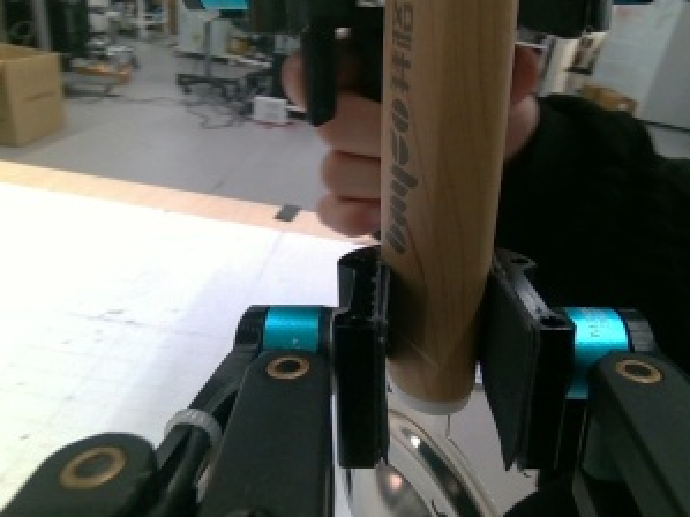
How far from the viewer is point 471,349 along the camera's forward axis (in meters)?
0.091

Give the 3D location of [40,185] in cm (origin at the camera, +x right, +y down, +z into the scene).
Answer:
(-33.7, -8.1, 58.4)

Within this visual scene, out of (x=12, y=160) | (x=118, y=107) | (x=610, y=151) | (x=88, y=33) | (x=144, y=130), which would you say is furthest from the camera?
(x=88, y=33)

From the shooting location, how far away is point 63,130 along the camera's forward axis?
2.619 meters

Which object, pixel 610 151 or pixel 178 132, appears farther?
pixel 178 132

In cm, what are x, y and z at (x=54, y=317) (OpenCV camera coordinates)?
(-21.0, 4.3, 37.9)

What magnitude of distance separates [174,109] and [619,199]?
10.929 ft

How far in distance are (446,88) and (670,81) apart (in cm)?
492.9

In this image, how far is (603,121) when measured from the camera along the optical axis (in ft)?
0.888

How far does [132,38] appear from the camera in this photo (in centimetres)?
493.3

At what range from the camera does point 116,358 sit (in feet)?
1.143

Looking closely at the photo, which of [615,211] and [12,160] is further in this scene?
[12,160]

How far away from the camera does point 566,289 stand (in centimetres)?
28.8

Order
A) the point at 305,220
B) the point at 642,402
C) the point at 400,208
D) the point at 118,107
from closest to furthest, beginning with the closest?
the point at 642,402
the point at 400,208
the point at 305,220
the point at 118,107

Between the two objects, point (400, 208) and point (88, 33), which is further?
point (88, 33)

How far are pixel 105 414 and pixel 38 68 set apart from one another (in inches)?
103.65

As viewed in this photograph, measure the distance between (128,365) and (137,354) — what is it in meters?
0.013

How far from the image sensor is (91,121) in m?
2.800

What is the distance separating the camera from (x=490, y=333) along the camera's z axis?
89mm

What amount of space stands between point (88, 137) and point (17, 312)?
8.250 feet

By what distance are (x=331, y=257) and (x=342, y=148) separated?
1.022ft

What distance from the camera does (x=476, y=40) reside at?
0.070 metres

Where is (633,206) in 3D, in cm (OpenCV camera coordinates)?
(16.4, -3.0, 27.2)
